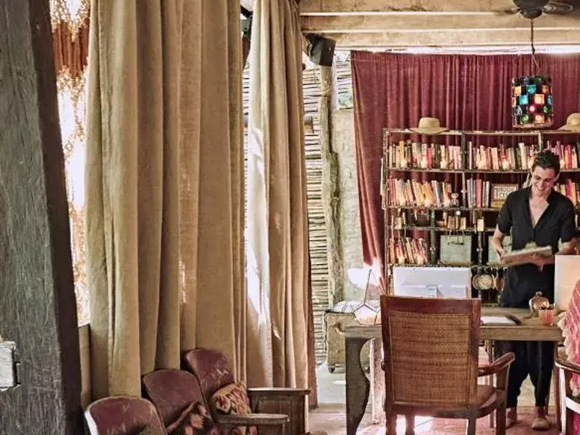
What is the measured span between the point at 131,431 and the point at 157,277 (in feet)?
2.23

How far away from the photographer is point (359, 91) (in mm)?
8036

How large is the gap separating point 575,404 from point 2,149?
2781mm

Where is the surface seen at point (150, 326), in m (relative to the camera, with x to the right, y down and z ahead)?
(-0.51, 0.42, 3.16)

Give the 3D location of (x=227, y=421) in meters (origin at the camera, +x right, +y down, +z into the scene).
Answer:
(-0.24, 0.83, 3.25)

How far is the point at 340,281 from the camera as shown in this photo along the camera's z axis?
8.47m

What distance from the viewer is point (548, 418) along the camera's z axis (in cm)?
506

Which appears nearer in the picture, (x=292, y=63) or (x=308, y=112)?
(x=292, y=63)

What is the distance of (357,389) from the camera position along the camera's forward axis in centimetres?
445

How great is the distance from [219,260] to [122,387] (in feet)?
3.11

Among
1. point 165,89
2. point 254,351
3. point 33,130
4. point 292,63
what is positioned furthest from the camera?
point 292,63

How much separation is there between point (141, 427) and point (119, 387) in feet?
0.70

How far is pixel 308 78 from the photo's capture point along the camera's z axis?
8499 millimetres

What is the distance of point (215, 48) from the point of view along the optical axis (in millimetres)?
3940

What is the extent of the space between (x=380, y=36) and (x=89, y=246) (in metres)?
4.95

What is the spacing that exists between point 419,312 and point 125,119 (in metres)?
1.58

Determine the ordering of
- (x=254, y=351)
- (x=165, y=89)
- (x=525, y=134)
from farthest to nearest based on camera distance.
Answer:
1. (x=525, y=134)
2. (x=254, y=351)
3. (x=165, y=89)

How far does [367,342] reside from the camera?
15.1 feet

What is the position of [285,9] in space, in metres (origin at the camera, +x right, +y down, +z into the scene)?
(0.00, -1.42, 5.64)

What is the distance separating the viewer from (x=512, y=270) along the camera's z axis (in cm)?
539

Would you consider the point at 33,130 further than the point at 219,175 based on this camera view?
No

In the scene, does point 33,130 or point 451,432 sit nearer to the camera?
point 33,130

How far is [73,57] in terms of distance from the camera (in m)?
3.49
